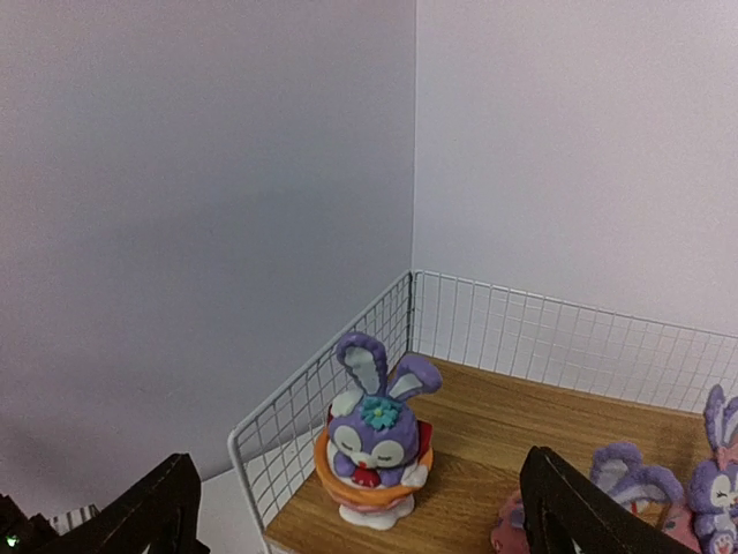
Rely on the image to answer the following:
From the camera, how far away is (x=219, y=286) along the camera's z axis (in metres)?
0.577

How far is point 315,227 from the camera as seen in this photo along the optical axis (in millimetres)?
665

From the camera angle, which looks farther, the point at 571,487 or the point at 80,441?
the point at 80,441

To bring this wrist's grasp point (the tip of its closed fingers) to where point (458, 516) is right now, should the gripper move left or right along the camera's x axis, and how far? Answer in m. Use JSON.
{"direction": "right", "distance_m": 0.050}

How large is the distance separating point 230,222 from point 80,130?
0.254 meters

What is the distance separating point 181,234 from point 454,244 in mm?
493

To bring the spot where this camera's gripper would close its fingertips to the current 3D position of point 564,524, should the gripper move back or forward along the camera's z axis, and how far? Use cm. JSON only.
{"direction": "back", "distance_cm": 2.5}

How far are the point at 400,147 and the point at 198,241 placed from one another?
421 mm

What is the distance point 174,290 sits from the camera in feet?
1.733

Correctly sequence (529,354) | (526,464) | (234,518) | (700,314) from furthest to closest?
1. (529,354)
2. (234,518)
3. (700,314)
4. (526,464)

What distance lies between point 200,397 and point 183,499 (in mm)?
585

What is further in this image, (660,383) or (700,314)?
(660,383)

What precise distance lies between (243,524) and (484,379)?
520mm

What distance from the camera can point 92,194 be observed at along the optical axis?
413mm

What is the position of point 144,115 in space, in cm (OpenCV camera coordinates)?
(-27.6, -20.7, 42.7)

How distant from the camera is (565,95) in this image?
19.48 inches

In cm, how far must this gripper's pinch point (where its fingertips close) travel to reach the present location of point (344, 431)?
5.4

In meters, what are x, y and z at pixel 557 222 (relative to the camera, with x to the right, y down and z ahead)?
(0.310, -0.088, 0.570)

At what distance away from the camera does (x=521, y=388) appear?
0.881 ft

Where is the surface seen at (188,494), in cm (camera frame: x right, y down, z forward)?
(-4.6, 5.7, 8.7)

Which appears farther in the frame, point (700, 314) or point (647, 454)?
point (700, 314)

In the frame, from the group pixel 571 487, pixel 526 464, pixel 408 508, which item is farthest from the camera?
pixel 408 508

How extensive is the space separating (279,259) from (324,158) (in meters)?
0.181

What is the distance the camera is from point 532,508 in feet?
0.278

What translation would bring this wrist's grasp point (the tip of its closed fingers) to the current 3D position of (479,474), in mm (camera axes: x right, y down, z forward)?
(67, 59, 105)

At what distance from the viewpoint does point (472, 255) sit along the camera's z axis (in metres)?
0.725

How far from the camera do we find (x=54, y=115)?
34.9cm
